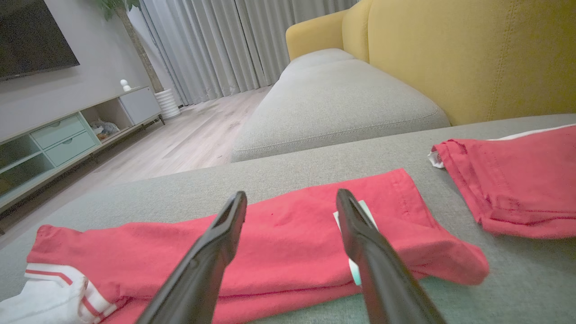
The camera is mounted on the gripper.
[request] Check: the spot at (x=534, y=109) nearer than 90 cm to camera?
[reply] Yes.
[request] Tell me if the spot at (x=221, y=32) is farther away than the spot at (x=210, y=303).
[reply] Yes.
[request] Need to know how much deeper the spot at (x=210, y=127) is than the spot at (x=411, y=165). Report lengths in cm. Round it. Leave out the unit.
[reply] 194
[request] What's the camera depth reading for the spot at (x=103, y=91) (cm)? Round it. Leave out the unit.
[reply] 241
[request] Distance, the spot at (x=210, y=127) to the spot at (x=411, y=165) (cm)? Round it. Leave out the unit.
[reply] 220
